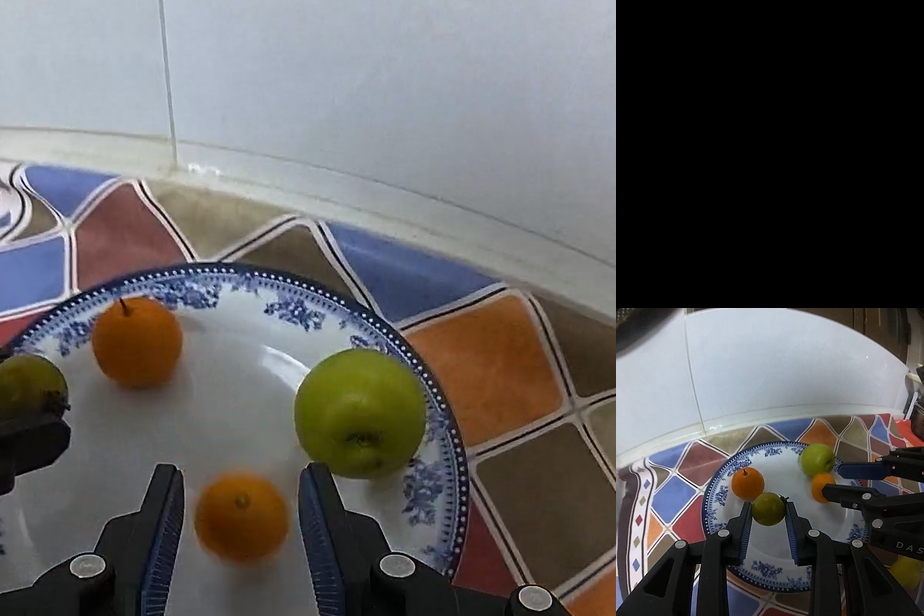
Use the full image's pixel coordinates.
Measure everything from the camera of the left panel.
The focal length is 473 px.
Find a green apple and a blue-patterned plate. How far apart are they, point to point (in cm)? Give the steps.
Green apple: at (361, 413), depth ≈ 15.4 cm
Blue-patterned plate: at (445, 436), depth ≈ 17.8 cm
Difference across the image ≈ 4.5 cm
Depth difference = 17.8 − 15.4 = 2.4 cm
Total distance = √(difference across the image² + depth difference²) = √(4.5² + 2.4²) = 5.1 cm
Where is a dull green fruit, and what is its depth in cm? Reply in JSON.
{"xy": [24, 382], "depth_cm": 13.4}
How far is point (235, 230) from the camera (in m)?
0.246
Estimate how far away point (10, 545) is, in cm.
15.6
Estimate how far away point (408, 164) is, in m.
0.206
